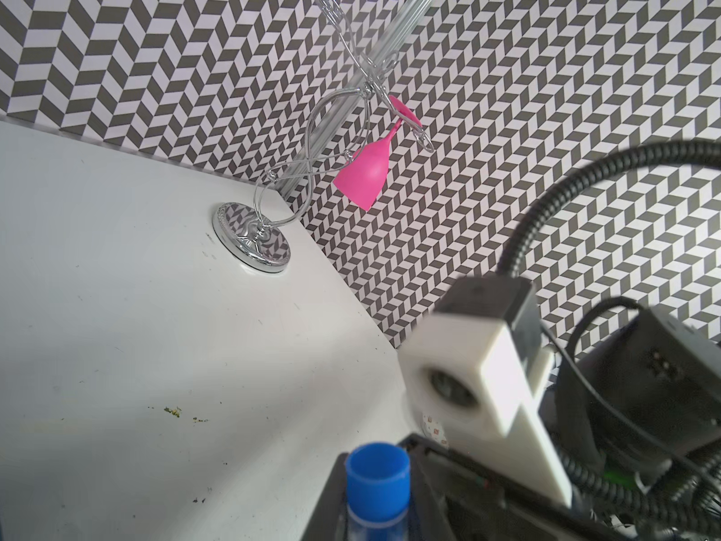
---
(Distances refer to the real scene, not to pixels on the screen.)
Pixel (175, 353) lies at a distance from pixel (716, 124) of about 88 cm.
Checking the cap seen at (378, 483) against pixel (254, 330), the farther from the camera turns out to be pixel (254, 330).
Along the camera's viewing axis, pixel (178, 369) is 33 cm out.
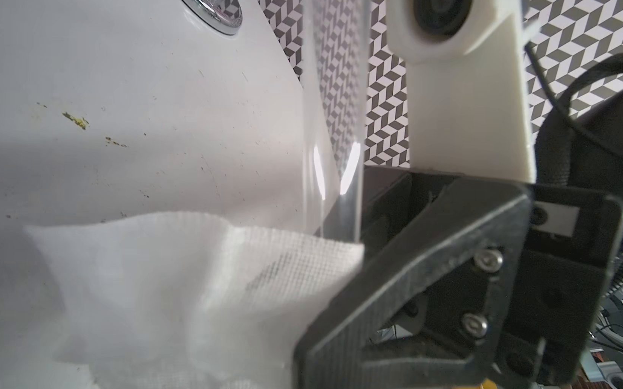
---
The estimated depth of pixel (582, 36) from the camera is 46 cm.
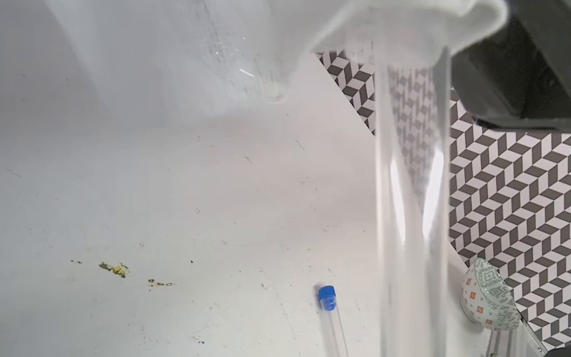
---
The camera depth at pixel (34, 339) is 22 cm.
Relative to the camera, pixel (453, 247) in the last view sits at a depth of 64 cm.
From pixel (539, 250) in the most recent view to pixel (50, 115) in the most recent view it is 68 cm.
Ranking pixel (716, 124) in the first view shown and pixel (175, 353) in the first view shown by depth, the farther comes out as pixel (716, 124) in the first view shown.
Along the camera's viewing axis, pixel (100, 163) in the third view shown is 31 cm out.
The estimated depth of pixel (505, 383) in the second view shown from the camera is 9 cm.
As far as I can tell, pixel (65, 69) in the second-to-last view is 21 cm from the camera.
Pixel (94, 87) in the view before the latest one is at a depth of 22 cm.
